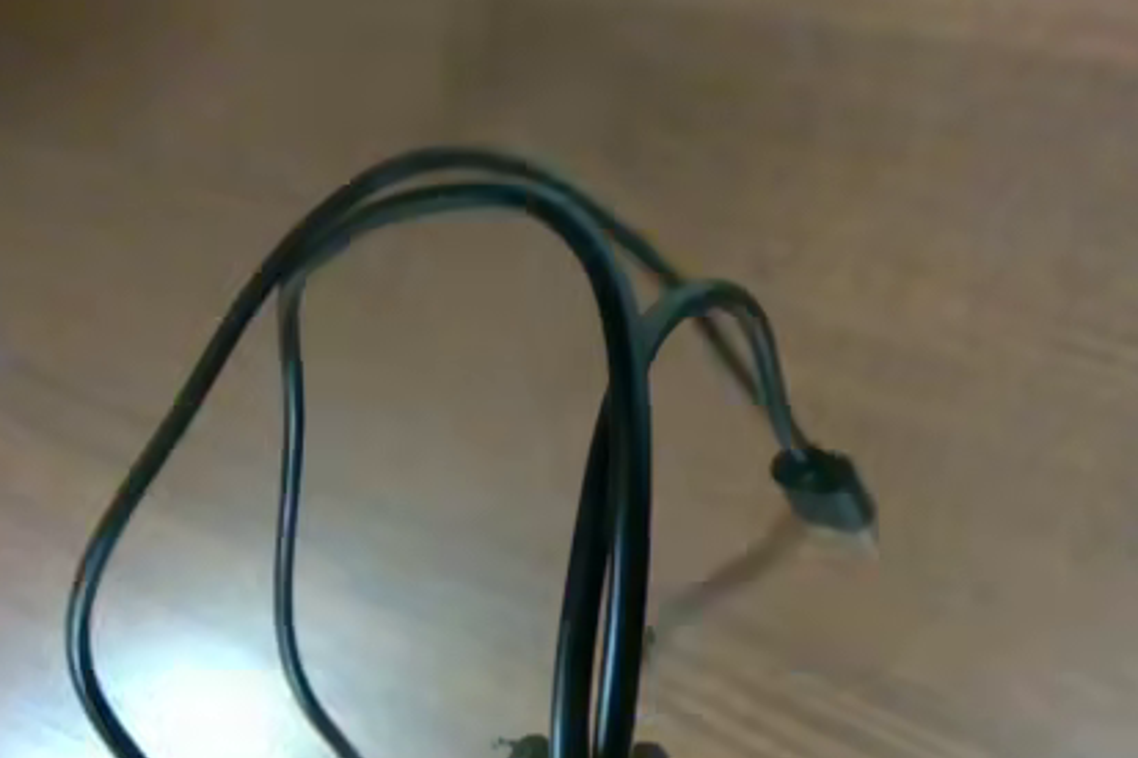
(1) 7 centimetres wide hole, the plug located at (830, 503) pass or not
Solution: yep
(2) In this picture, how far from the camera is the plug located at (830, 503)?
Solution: 32.8 centimetres, roughly.
